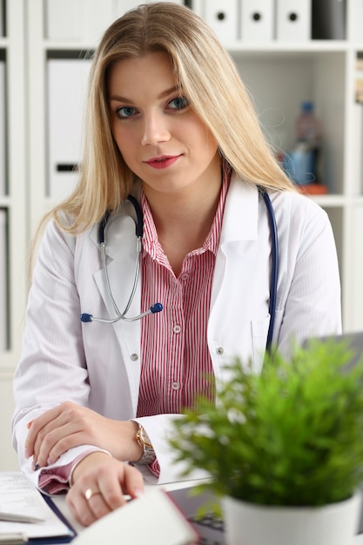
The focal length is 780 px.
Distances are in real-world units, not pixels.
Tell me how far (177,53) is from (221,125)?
0.50 feet

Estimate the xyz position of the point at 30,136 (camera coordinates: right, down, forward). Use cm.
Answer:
(-45, -41, 235)

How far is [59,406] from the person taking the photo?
1.13 m

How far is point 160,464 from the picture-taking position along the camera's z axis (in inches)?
42.9

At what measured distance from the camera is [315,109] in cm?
264

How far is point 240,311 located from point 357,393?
2.58ft

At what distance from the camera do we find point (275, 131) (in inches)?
103

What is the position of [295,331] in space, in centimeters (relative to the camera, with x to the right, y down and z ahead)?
(20, 10, 135)

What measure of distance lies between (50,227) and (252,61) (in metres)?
1.38

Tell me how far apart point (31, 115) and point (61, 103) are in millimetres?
97

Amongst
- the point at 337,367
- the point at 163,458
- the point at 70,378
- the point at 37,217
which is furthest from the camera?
the point at 37,217

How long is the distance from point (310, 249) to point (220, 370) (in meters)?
0.28

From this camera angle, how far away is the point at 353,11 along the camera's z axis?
2.38 metres

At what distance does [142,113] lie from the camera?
1.38m

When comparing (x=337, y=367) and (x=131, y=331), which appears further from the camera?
(x=131, y=331)

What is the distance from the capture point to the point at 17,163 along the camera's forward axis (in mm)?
2350

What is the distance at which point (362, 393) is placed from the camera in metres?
0.60

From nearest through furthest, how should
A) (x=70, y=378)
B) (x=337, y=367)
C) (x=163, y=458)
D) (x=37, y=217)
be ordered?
(x=337, y=367)
(x=163, y=458)
(x=70, y=378)
(x=37, y=217)

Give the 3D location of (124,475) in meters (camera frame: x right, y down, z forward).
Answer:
(-0.07, 0.24, 0.94)

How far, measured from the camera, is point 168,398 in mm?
1391

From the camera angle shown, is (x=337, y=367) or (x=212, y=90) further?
(x=212, y=90)

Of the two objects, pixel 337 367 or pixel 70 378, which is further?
pixel 70 378

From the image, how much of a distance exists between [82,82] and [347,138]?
816 millimetres
